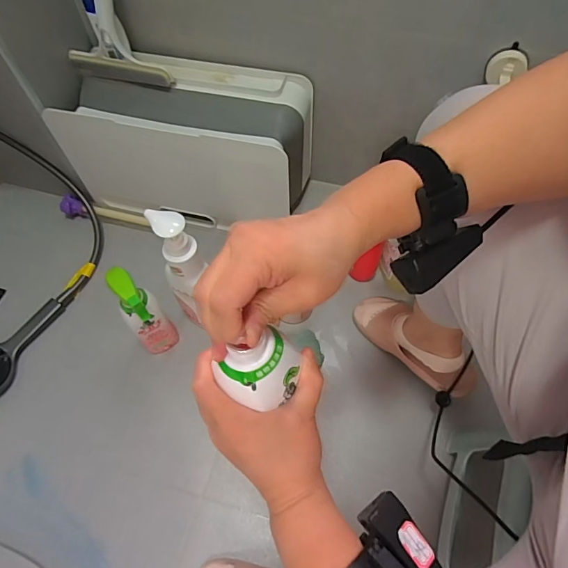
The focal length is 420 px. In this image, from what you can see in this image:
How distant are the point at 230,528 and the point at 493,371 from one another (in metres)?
0.488

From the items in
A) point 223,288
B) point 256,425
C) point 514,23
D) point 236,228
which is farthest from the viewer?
point 514,23

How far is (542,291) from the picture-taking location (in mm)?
366

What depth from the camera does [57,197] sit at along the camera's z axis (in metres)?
1.033

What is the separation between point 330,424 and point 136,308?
38.7 centimetres

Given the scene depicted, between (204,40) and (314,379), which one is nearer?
(314,379)

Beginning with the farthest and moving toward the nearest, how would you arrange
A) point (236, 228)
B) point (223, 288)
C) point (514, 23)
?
point (514, 23)
point (236, 228)
point (223, 288)

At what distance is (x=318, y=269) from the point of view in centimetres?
24.8

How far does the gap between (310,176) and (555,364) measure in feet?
2.405

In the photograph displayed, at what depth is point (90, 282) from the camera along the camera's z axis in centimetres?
88.6

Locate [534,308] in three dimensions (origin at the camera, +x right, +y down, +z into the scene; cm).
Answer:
(22.5, 2.2, 37.3)

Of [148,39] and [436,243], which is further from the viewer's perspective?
[148,39]

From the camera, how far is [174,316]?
2.811 ft

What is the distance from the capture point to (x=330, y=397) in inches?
29.90

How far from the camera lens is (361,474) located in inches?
27.06

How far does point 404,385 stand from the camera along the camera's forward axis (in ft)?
2.532

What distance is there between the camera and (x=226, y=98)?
2.602 ft

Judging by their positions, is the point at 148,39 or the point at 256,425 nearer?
the point at 256,425

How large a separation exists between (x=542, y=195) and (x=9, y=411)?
34.95 inches

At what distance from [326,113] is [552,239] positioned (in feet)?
2.068

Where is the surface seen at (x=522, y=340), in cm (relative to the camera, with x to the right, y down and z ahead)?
(22.2, 5.2, 38.8)

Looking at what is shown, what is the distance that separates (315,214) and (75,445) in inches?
27.31

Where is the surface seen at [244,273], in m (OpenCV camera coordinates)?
(-0.022, -0.006, 0.230)
